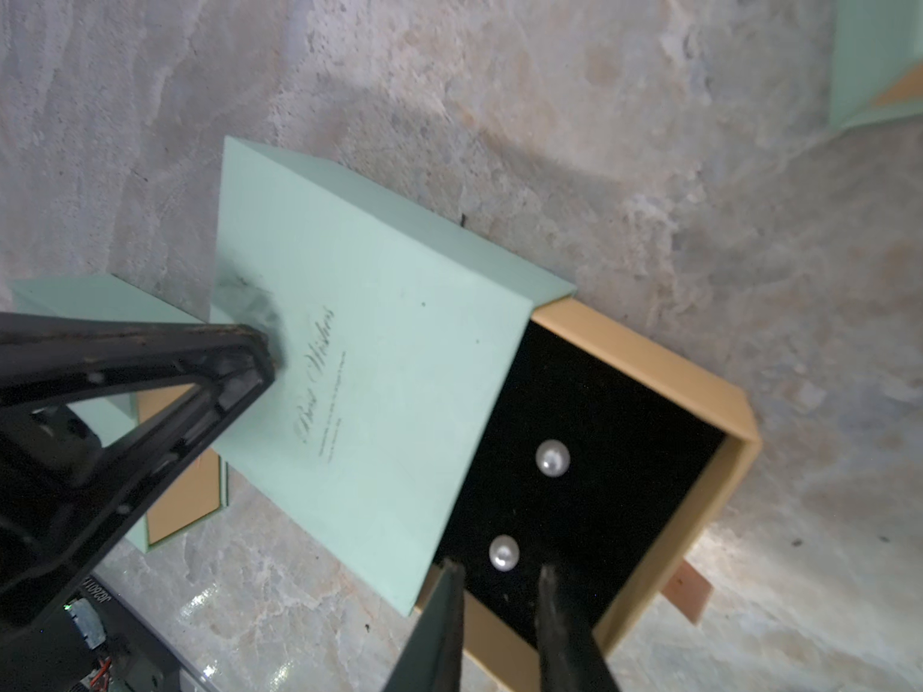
right shift needed to reach the tan cardboard drawer at (670, 534)? (Y/N) -> Y
Describe the move, relative to the hand, that would put the fingertips at the mint-green cardboard sleeve at (379, 350). -> Left: 0.032 m, up: 0.046 m, forward: 0.027 m
Tell me whether the tan cardboard drawer at (670, 534) is above or below the gripper axis in the wrist view, and how far. -> Up: 0.019 m
